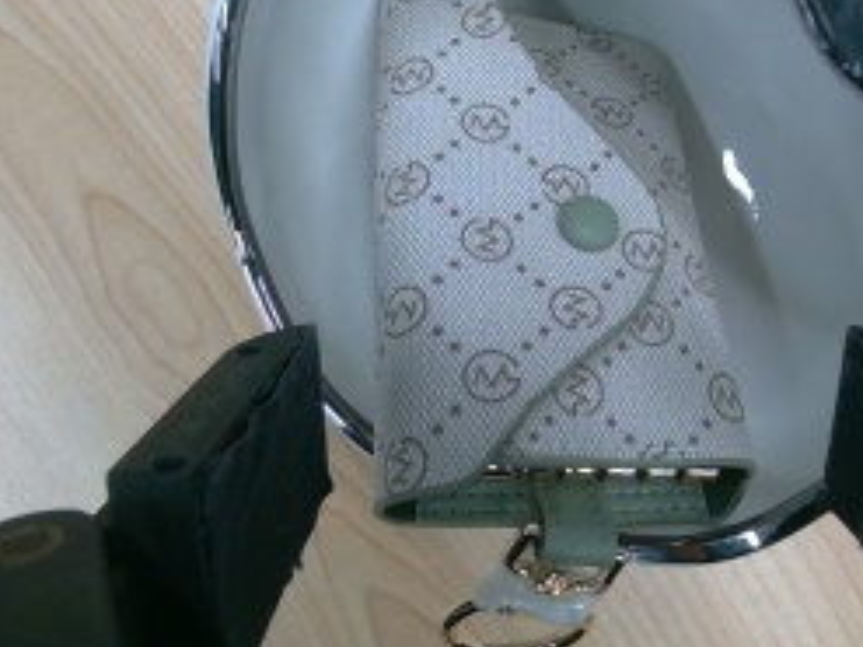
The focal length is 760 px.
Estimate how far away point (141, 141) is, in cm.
18.6
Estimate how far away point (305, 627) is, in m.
0.204
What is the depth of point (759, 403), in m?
0.137
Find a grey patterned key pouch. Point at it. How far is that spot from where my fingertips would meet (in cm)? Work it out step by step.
Where the fingertips would meet: at (572, 369), depth ≈ 11.2 cm
Grey patterned key pouch: at (560, 424), depth ≈ 11.6 cm
Forward = object depth - fingertip depth = 11.6 - 11.2 = 0.4 cm
Right of the fingertips ≈ -0.1 cm
Down from the fingertips ≈ 0.9 cm
Total distance = sqrt(forward^2 + right^2 + down^2) = sqrt(0.4^2 + (-0.1)^2 + 0.9^2) = 1.0 cm
